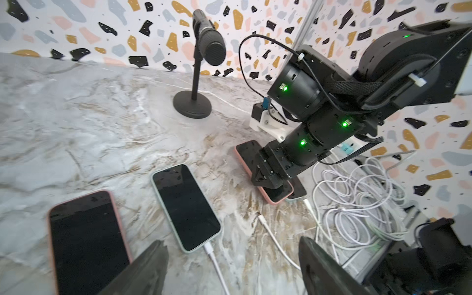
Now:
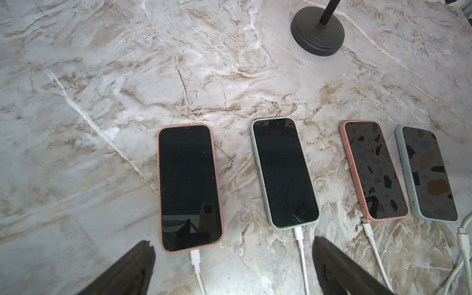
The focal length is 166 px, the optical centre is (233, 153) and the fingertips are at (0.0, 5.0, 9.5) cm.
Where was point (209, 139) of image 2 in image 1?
[110, 202]
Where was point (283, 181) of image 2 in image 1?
[187, 212]
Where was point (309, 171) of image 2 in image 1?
[207, 198]
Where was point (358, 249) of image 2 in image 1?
[257, 240]
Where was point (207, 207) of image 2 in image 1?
[115, 263]
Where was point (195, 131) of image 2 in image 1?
[92, 200]
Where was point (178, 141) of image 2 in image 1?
[73, 215]
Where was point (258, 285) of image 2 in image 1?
out of view
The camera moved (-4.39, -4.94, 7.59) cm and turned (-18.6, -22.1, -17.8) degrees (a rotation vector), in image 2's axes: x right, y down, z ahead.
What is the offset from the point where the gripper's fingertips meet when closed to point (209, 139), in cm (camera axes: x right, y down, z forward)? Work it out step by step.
In image 1: (110, 202)
Lens distortion: small, but non-square pixels can throw off triangulation
Depth ~ 22.8 cm
Right of the camera ~ -3.2 cm
Down from the camera ~ -1.8 cm
From the fingertips = (right, down, depth) - fingertips = (-3.2, -1.8, 22.8) - (0.0, 5.0, 9.5) = (-3.2, -6.8, 13.3) cm
Would the fingertips close on that exact spot? no
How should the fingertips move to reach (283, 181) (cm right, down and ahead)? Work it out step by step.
In image 1: (187, 212)
Lens distortion: small
Without the rotation = (187, 212) rotated by (18.6, 22.1, 17.8) degrees = (246, 149)
Shift in x = 246 - 283 = -37 px
Pixels from centre = 246 - 233 = 13 px
Depth = (focal length * move right - pixels from centre * move ahead) / shift = (166 * (-4.39) - 13 * 7.59) / (-37) = (-728.74 - 98.67) / (-37) = -827.41 / (-37) = 22.4 cm
Right of the camera ~ 6.8 cm
Down from the camera ~ 3.6 cm
From the fingertips = (right, down, depth) - fingertips = (6.8, 3.6, 22.4) - (0.0, 5.0, 9.5) = (6.8, -1.4, 12.9) cm
Would the fingertips close on that exact spot? no
